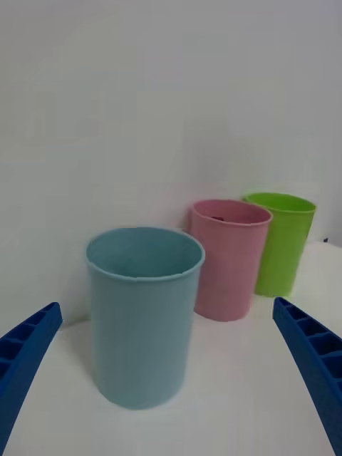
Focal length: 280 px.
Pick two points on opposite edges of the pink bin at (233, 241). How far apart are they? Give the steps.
Actual size ~ 26.1 cm
Opposite edges: (205, 316), (235, 200)
Size in the image = sqrt((235 - 205)**2 + (316 - 200)**2) = 120 px
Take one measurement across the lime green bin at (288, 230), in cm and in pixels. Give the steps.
Actual size ~ 24.2 cm
Opposite edges: (278, 194), (290, 290)
Size in the image = sqrt((290 - 278)**2 + (290 - 194)**2) = 97 px
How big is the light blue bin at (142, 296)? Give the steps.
Actual size ~ 26.1 cm
Opposite edges: (145, 227), (145, 407)
Size in the image = 407 - 227 = 180 px
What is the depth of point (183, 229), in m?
0.621
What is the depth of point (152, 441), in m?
0.354
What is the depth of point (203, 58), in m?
0.510
